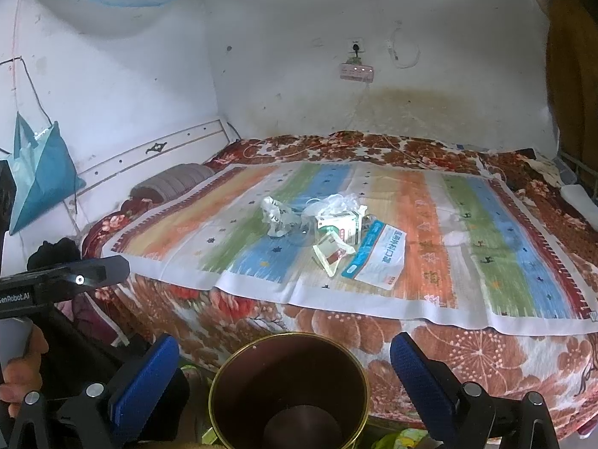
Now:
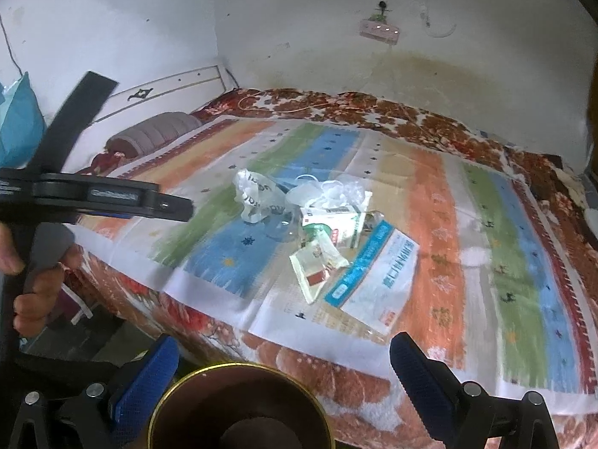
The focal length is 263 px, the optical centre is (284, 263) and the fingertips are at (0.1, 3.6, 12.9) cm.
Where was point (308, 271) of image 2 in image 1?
[327, 255]
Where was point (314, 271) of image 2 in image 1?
[331, 253]
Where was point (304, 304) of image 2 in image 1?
[327, 279]
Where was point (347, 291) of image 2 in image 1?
[357, 268]
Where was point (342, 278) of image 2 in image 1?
[352, 261]
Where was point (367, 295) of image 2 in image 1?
[372, 269]
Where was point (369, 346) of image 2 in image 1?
[378, 299]
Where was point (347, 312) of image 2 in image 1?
[359, 280]
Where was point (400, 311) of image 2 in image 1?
[398, 276]
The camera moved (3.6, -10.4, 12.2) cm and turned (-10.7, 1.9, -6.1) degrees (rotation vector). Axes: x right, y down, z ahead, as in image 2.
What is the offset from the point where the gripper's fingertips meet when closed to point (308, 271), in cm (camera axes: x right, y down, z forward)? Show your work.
Same point in image 1: (327, 255)
Lens distortion: small
Without the rotation = (327, 255) rotated by (10.7, -1.9, 6.1) degrees = (322, 210)
Shift in y = 210 − 271 = -61 px
Pixels from centre = 210 − 263 = -53 px
Depth = (focal length × move down − pixels from centre × move ahead) ÷ shift = (263 × (-10.4) − (-53) × 12.2) ÷ (-61) = (-2735.2 − (-646.6)) ÷ (-61) = -2088.6 ÷ (-61) = 34.2 cm
Right of the camera ≈ 3.2 cm
Down from the camera ≈ 1.2 cm
From the fingertips = (right, down, depth) − fingertips = (3.2, 1.2, 34.2) − (0.1, 3.6, 12.9) = (3.1, -2.4, 21.3) cm
Is that point where the fingertips would close? no
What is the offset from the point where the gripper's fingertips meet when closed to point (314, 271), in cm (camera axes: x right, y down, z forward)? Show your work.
Same point in image 1: (331, 253)
Lens distortion: small
Without the rotation = (331, 253) rotated by (10.7, -1.9, 6.1) degrees = (326, 208)
Shift in y = 208 − 271 = -63 px
Pixels from centre = 208 − 263 = -55 px
Depth = (focal length × move down − pixels from centre × move ahead) ÷ shift = (263 × (-10.4) − (-55) × 12.2) ÷ (-63) = (-2735.2 − (-671)) ÷ (-63) = -2064.2 ÷ (-63) = 32.8 cm
Right of the camera = (x − centre x) × depth ÷ focal length = (314 − 284) × 32.8 ÷ 263 = 3.7 cm
Down from the camera = (y − centre y) × depth ÷ focal length = (271 − 263) × 32.8 ÷ 263 = 1.0 cm
From the fingertips = (right, down, depth) − fingertips = (3.7, 1.0, 32.8) − (0.1, 3.6, 12.9) = (3.6, -2.6, 19.9) cm
Is that point where the fingertips would close? no
